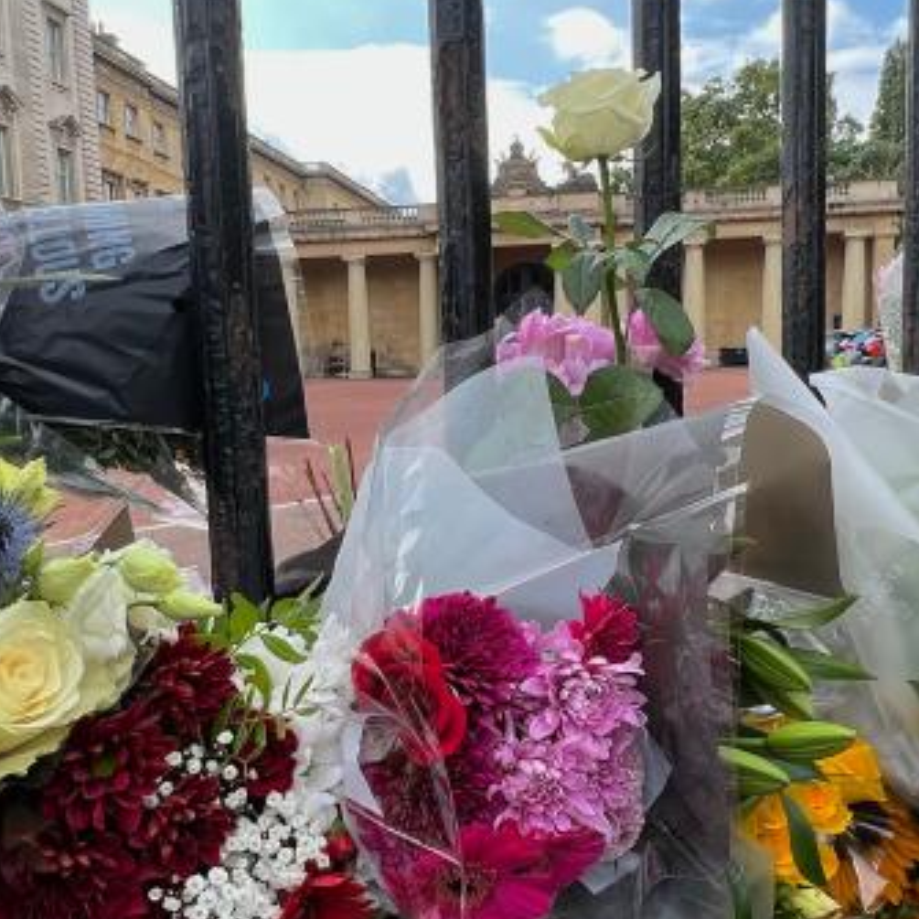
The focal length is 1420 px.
From this vantage point, how far off is the black plastic wrapping located at (124, 319), in centimetres? No need to be exact. -> Somewhere near 57 centimetres.
